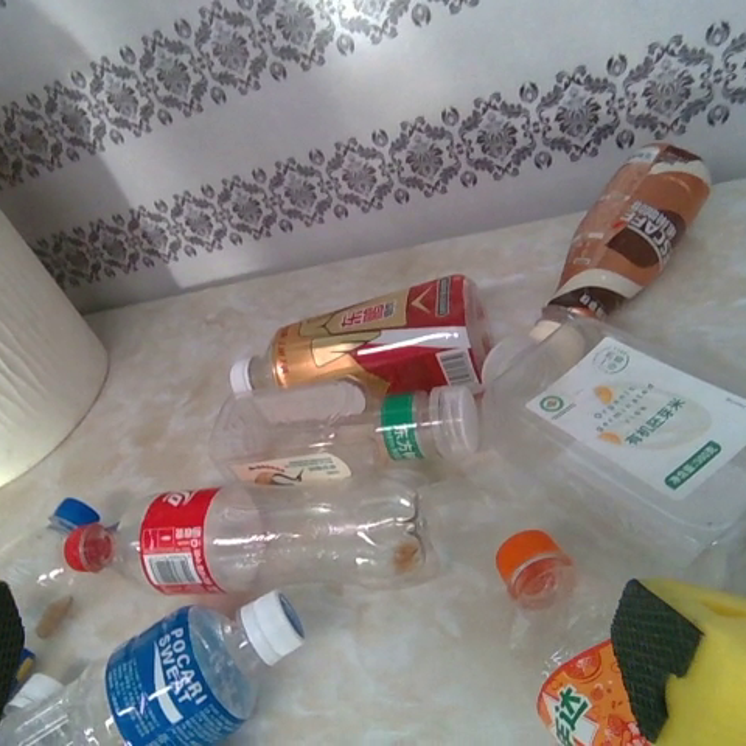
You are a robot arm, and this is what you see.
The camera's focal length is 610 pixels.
> To move the blue-label bottle near [170, 675] toward the frame edge it is already nearest, should the wrist yaw left or right?
a: right
b: left
a
> Which vertical line of a 3x3 composition grid lies farther from the orange-label bottle near [588, 692]: left or right?
a: right
b: left
b
> To narrow the gap between the orange-label bottle near [588, 692] and the blue-label bottle near [170, 675] by nudging only the blue-label bottle near [170, 675], which side of the blue-label bottle near [170, 675] do you touch, left or right, in the camera's view?
a: left
b: right
a
